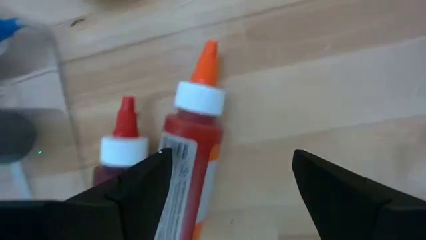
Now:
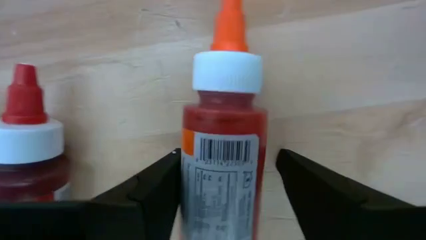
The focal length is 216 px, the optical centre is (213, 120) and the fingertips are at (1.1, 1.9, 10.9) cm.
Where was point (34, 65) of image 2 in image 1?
[137, 96]
